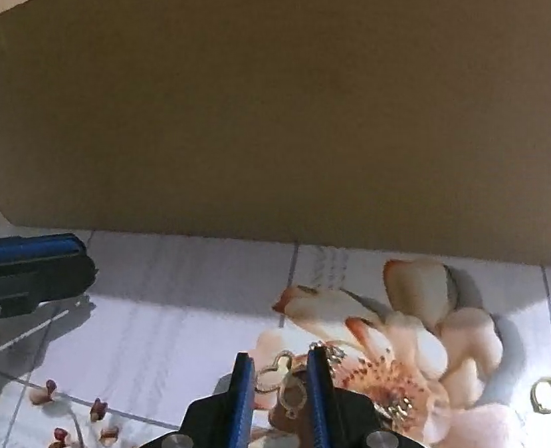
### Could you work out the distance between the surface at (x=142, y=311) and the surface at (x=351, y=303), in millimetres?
Just about 88 mm.

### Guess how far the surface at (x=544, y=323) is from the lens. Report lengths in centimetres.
Maybe 14.0 cm.

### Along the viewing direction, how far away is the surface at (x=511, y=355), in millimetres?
134 mm or so.

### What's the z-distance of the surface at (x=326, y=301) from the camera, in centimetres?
I'd say 15.4 cm.

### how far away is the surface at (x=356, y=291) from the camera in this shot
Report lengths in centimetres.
It's about 15.6 cm away.

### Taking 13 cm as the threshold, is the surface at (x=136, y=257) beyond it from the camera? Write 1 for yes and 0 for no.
1

